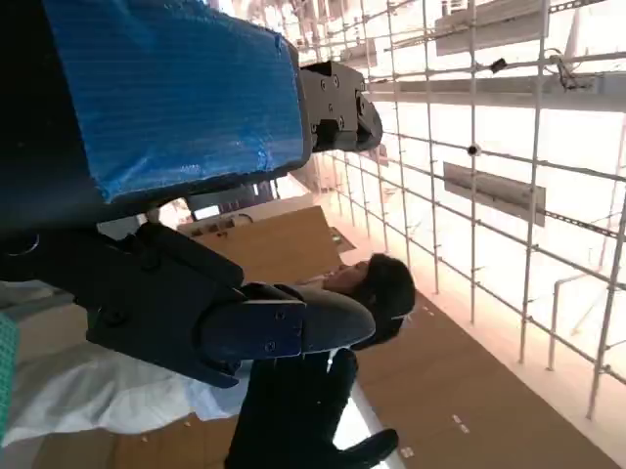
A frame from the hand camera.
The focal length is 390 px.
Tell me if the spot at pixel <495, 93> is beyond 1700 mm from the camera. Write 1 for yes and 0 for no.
1
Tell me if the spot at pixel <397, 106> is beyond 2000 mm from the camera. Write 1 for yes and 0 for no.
1
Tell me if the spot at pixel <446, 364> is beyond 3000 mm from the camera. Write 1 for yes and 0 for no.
0
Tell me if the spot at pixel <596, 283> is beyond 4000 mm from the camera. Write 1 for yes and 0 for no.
0
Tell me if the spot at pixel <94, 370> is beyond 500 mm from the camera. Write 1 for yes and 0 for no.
1
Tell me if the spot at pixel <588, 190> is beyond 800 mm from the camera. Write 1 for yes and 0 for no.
1
